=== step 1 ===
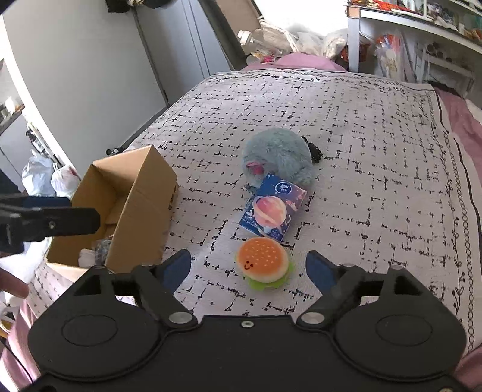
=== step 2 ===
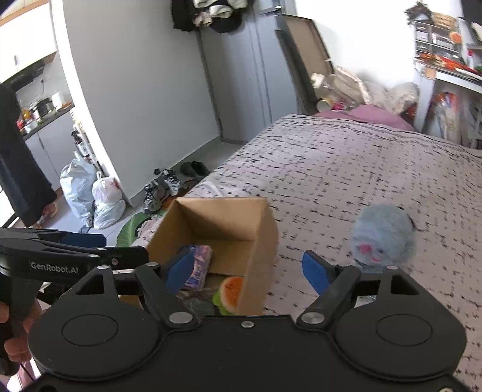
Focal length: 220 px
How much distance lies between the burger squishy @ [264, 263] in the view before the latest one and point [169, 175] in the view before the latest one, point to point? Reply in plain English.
Roughly 8.2 inches.
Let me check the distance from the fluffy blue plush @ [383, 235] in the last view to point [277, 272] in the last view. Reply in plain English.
6.3 inches or so.
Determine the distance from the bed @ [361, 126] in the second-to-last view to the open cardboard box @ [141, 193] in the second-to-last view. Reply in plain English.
The distance is about 15.4 inches.
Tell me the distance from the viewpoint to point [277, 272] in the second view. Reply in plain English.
Point [277, 272] in the second view sits about 12.7 inches away.
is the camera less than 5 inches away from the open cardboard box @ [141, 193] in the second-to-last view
no
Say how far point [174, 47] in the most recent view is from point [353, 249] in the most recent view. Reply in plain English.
Around 61.8 inches, point to point.
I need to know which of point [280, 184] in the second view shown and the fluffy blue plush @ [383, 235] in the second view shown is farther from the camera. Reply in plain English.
The more distant is point [280, 184] in the second view shown.
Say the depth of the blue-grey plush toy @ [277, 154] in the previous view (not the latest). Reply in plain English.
Maybe 10.5 inches.
